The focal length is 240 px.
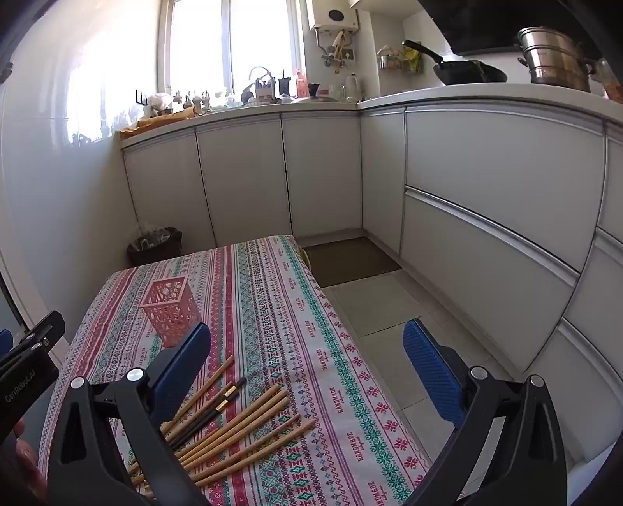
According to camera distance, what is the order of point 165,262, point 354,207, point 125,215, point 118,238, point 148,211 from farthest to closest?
point 354,207 → point 148,211 → point 125,215 → point 118,238 → point 165,262

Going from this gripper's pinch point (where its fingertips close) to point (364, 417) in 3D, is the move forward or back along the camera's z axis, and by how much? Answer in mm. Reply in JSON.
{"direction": "forward", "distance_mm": 106}

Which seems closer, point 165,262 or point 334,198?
point 165,262

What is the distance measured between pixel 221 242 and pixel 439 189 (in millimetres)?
1021

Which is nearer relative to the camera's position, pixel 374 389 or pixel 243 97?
pixel 374 389

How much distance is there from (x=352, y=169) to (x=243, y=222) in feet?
2.044

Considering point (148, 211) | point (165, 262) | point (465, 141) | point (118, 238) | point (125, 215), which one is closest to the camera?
point (465, 141)

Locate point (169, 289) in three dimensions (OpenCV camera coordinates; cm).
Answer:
(-24.5, 5.6, 37.3)

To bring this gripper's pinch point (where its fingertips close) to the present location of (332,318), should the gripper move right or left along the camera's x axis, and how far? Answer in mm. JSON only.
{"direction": "right", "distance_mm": 42}

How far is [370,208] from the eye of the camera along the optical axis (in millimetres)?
1208

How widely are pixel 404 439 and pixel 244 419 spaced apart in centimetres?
19.5

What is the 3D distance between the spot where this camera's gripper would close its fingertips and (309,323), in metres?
0.279

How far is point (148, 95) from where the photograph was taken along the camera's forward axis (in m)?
1.026

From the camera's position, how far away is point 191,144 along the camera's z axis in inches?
36.29

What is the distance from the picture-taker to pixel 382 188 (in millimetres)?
1035

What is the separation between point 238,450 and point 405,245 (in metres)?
0.952

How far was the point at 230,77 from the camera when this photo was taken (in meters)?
1.302

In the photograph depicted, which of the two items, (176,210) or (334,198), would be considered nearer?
(176,210)

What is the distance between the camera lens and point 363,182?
3.939ft

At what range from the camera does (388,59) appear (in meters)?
1.025

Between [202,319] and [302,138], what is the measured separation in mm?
946

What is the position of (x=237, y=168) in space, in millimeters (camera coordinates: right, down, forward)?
(-325, -414, 1033)

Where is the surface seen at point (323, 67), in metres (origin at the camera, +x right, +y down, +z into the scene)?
(0.113, -1.358, 1.315)

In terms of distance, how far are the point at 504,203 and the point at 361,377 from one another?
54.2 cm

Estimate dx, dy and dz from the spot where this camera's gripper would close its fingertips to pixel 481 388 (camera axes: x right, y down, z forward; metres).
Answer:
(0.055, 0.006, -0.076)

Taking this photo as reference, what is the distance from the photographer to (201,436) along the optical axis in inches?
8.45

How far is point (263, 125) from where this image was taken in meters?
0.973
